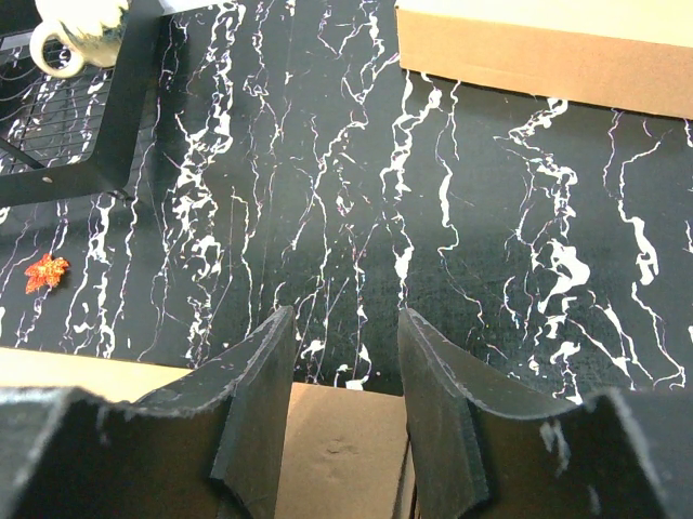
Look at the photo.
(1) Does the right half of the photo contain more or less of the box located at <612, 53> than the left half?
Solution: more
(2) To centre the small orange-red scrap located at <47, 270>, which direction would be productive to pan, left or right?
Solution: left
(3) From the wrist camera's view, on which side of the gripper, left or right, could another object sit while sharing the small orange-red scrap located at <47, 270>'s side?
Solution: left
